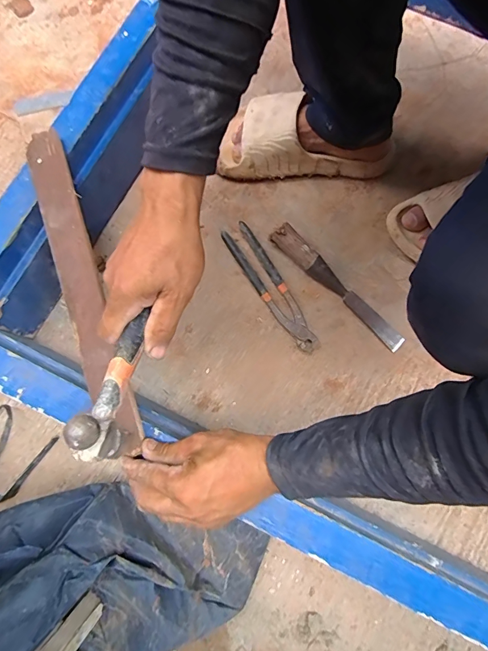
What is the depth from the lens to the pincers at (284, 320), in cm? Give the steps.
Opposite edges: (227, 231), (305, 351)
Actual size parallel to the image plane ≈ 21.4 cm
Size in pixels = √((305 − 227)² + (351 − 231)²) = 143 px
Focal length ≈ 390 px
Distance = focal length × actual size / size in pixels = 390 × 21.4 / 143 = 58.4 cm
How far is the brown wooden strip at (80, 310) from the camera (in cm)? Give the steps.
Opposite edges: (47, 130), (124, 454)
Actual size parallel to the image plane ≈ 36.4 cm
Size in pixels = √((124 − 47)² + (454 − 130)²) = 333 px
Distance = focal length × actual size / size in pixels = 390 × 36.4 / 333 = 42.6 cm
